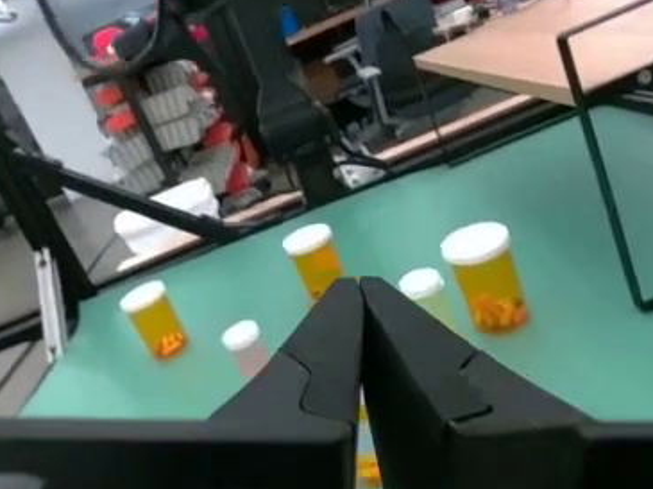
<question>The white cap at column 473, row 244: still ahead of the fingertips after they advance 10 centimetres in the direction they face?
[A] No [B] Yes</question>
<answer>[B]</answer>
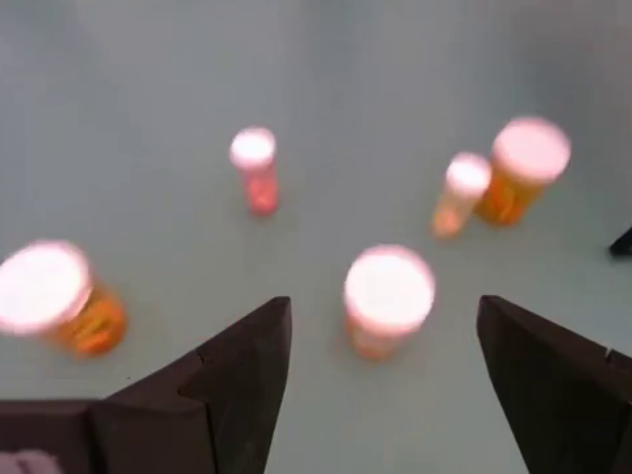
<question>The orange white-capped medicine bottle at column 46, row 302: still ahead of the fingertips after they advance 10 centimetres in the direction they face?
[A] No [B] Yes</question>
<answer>[A]</answer>
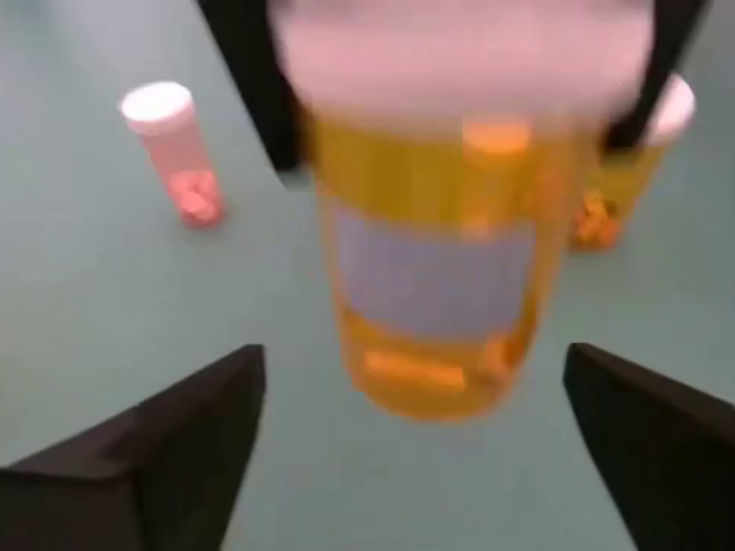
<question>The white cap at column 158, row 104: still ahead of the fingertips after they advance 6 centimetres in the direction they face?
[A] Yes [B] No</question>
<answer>[A]</answer>
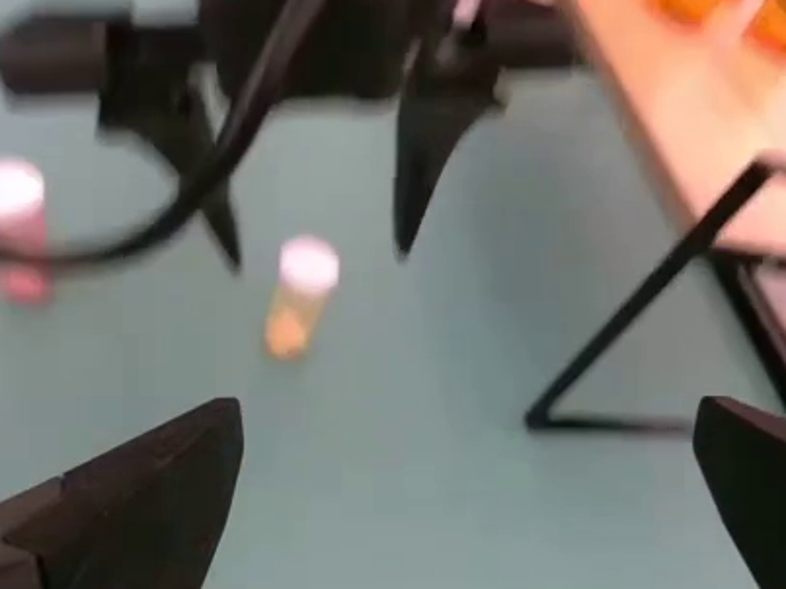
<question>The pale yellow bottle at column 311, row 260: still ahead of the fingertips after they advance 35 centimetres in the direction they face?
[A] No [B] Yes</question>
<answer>[A]</answer>
